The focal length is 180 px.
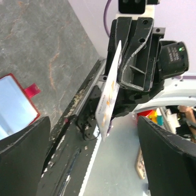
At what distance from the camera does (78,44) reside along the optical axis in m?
0.610

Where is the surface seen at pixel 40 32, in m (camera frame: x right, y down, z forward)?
(-0.148, -0.170, 0.458)

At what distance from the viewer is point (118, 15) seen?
27.5cm

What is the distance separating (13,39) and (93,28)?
1.287ft

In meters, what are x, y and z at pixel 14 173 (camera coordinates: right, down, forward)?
(-0.039, 0.035, 0.081)

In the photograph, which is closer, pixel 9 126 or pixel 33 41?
pixel 9 126

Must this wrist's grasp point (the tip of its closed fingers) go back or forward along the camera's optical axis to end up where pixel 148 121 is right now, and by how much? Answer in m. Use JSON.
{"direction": "back", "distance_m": 0.020}

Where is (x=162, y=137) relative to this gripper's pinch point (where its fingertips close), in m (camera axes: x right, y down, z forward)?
(0.039, 0.003, -0.052)

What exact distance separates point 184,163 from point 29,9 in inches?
19.60

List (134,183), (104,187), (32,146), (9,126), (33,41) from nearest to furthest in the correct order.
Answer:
(32,146) → (9,126) → (33,41) → (104,187) → (134,183)

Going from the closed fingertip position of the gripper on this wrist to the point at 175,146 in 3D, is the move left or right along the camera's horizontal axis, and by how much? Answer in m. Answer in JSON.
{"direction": "right", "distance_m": 0.041}

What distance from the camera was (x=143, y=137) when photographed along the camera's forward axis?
0.425 feet

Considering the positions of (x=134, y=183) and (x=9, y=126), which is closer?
(x=9, y=126)

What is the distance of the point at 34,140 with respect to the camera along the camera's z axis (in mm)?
109

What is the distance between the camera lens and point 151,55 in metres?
0.254

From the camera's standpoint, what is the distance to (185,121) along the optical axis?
4.711 feet

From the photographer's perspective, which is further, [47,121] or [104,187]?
[104,187]

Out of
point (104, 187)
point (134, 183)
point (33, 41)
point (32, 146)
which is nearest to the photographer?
point (32, 146)

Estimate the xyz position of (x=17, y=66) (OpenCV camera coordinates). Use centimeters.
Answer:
(-16.7, -6.7, 36.5)

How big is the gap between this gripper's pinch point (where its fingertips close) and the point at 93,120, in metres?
0.381

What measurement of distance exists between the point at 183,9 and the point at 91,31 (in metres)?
0.333

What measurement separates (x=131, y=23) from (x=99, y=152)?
387 millimetres

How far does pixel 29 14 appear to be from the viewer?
1.450 ft

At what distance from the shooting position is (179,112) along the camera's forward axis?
4.714 ft

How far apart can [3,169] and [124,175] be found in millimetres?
608

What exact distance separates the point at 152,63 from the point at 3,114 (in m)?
0.259

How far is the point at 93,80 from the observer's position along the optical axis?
62.0 centimetres
